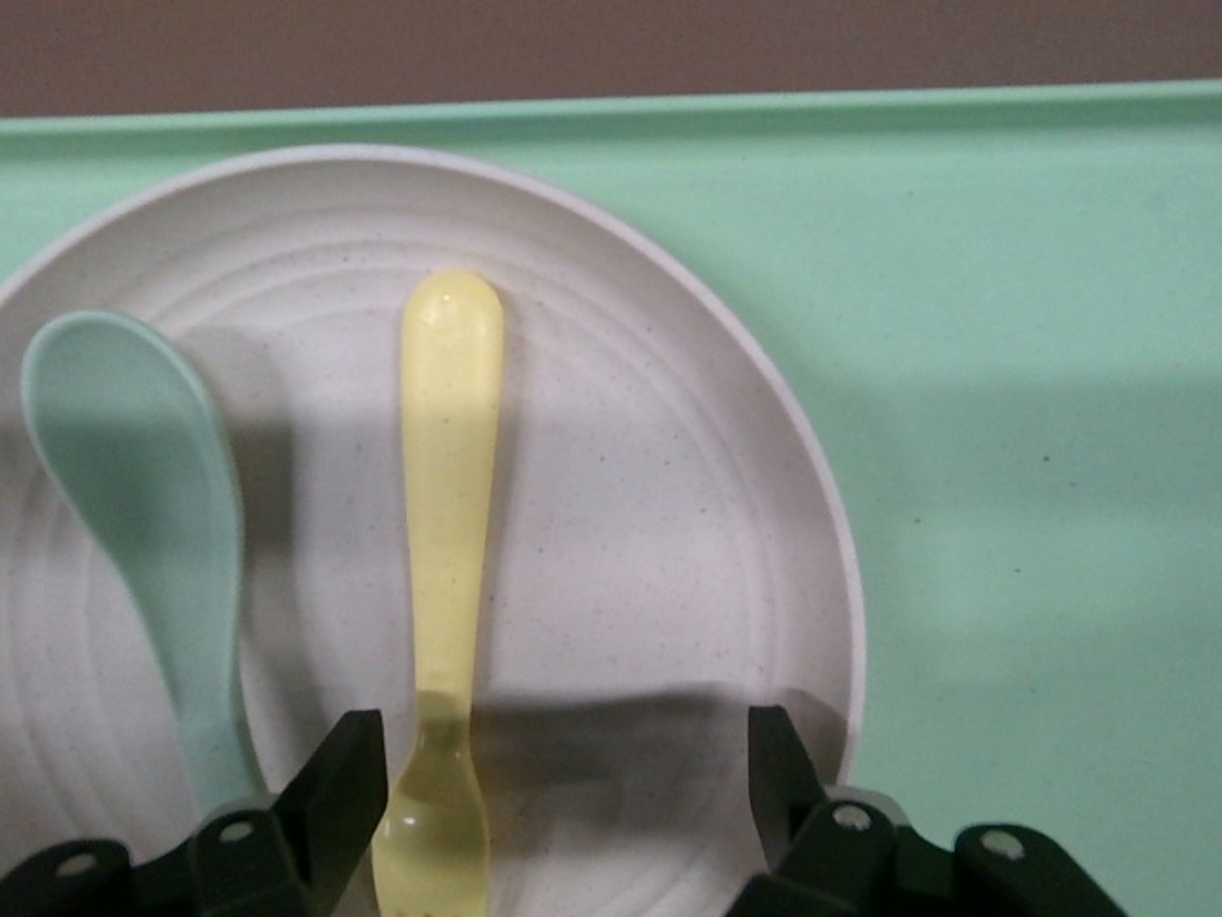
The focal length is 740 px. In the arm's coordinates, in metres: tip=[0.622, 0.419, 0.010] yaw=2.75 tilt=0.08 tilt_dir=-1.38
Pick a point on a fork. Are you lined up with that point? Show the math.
Fork: at (451, 497)
Where the gripper would land: (569, 723)
Offset right in the image ≈ -0.023 m
Offset up in the image ≈ 0.053 m
Image right, in the arm's axes = (cos(yaw), sin(yaw)) = (cos(2.75), sin(2.75)) = (-0.924, 0.382)
Image up, in the arm's axes = (-sin(yaw), cos(yaw)) = (-0.382, -0.924)
Move = offset right × image right + offset up × image up = -0.023 × (-0.924, 0.382) + 0.053 × (-0.382, -0.924) = (0.001, -0.058) m
New position = tip + move = (0.622, 0.419) + (0.001, -0.058) = (0.623, 0.361) m
Length of the move = √(0.001² + (-0.058)²) = 0.058 m
Lined up (within 0.02 m)? 0.058 ≥ 0.02, so no
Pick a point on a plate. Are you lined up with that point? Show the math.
Plate: at (650, 497)
Where the gripper would land: (569, 723)
Offset right in the image ≈ 0.019 m
Offset up in the image ≈ 0.051 m
Image right, in the arm's axes = (cos(yaw), sin(yaw)) = (cos(2.75), sin(2.75)) = (-0.924, 0.382)
Image up, in the arm's axes = (-sin(yaw), cos(yaw)) = (-0.382, -0.924)
Move = offset right × image right + offset up × image up = 0.019 × (-0.924, 0.382) + 0.051 × (-0.382, -0.924) = (-0.037, -0.040) m
New position = tip + move = (0.622, 0.419) + (-0.037, -0.040) = (0.585, 0.379) m
Length of the move = √((-0.037)² + (-0.040)²) = 0.054 m
Lined up (within 0.02 m)? 0.054 ≥ 0.02, so no
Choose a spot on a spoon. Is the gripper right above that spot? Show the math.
Spoon: at (144, 516)
Where the gripper would land: (569, 723)
Offset right in the image ≈ -0.085 m
Offset up in the image ≈ 0.051 m
Image right, in the arm's axes = (cos(yaw), sin(yaw)) = (cos(2.75), sin(2.75)) = (-0.924, 0.382)
Image up, in the arm's axes = (-sin(yaw), cos(yaw)) = (-0.382, -0.924)
Move = offset right × image right + offset up × image up = -0.085 × (-0.924, 0.382) + 0.051 × (-0.382, -0.924) = (0.059, -0.080) m
New position = tip + move = (0.622, 0.419) + (0.059, -0.080) = (0.681, 0.339) m
Length of the move = √(0.059² + (-0.080)²) = 0.099 m
Lined up (within 0.02 m)? 0.099 ≥ 0.02, so no
